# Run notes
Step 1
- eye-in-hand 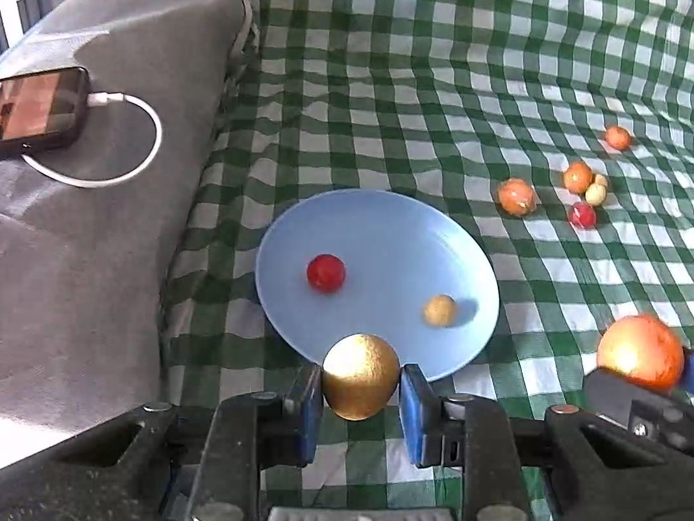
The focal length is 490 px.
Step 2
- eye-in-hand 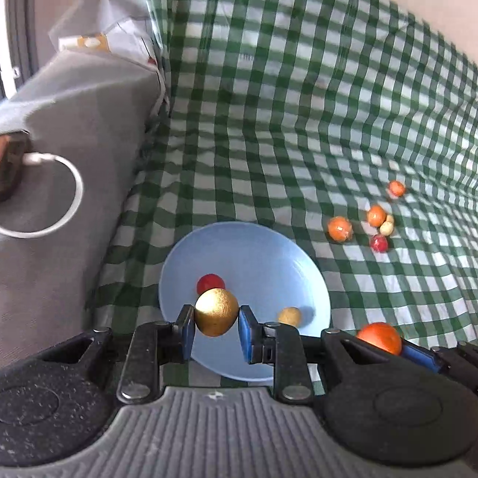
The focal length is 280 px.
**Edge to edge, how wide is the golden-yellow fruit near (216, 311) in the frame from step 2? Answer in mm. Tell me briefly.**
Approximately 21 millimetres.

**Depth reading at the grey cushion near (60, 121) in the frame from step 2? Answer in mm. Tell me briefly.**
Somewhere near 217 millimetres.

